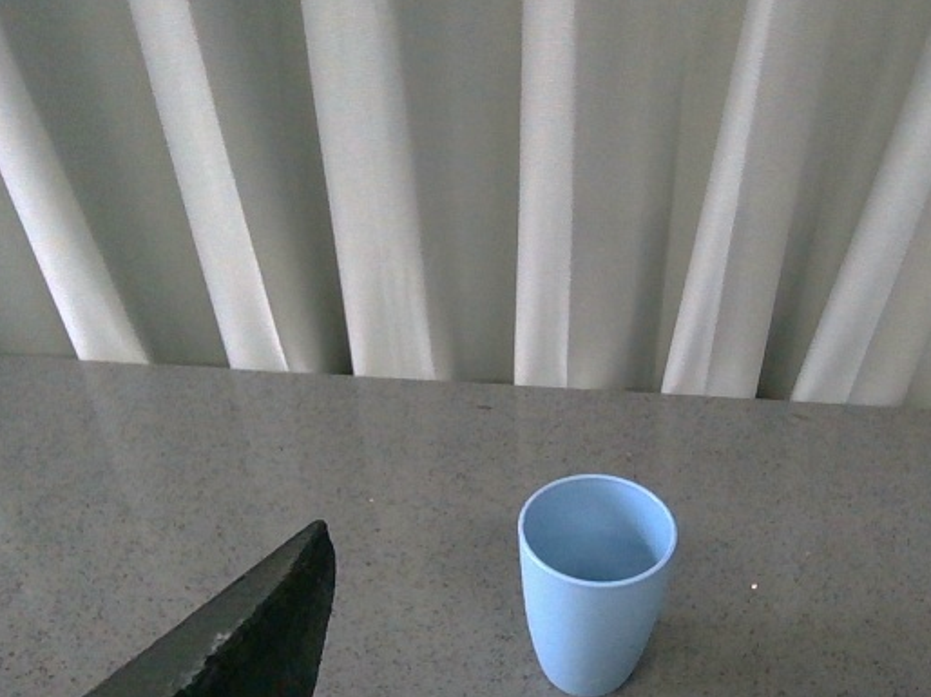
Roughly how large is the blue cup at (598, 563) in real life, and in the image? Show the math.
Physical size ≈ 11.8 cm
Edges: (598, 475), (598, 696)
Apparent size = 696 - 475 = 221 px
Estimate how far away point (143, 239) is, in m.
0.641
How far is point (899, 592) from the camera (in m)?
0.458
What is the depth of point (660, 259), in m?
0.622
